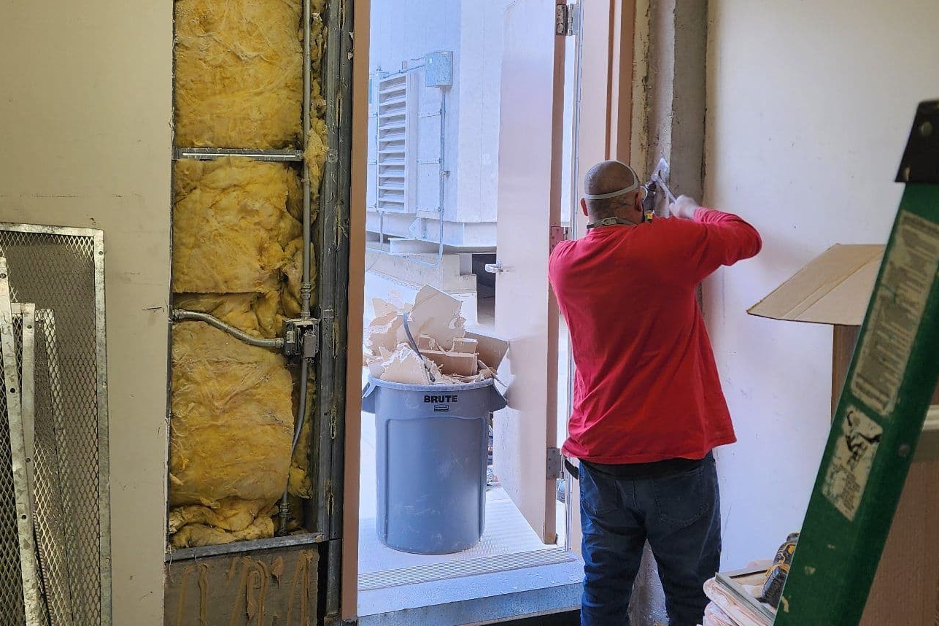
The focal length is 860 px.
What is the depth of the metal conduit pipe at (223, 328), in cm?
247.3
